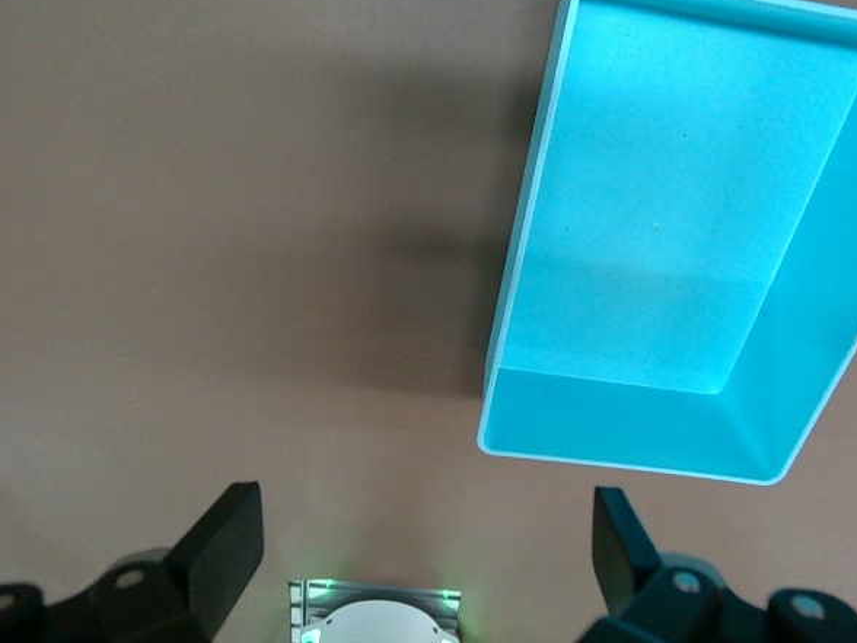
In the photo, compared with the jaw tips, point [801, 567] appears lower.
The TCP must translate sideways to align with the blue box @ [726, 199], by 21 cm right.
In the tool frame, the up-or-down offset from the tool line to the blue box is 10 cm up.
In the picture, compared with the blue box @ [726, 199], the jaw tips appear lower.
